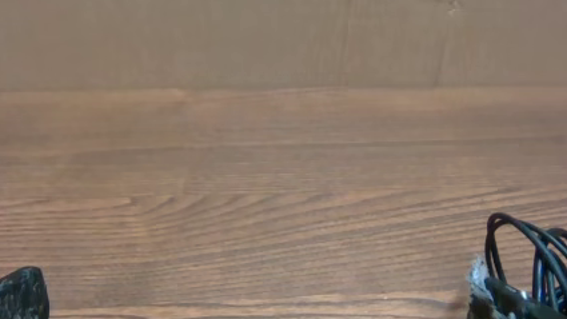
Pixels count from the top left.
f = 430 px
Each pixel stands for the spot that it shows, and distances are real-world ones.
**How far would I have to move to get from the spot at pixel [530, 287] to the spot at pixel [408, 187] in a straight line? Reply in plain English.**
13 cm or so.

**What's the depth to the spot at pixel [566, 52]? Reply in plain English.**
That's 65 cm.

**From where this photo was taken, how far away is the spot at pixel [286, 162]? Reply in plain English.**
Roughly 46 cm.

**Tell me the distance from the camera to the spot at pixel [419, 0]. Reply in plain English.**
59 cm.

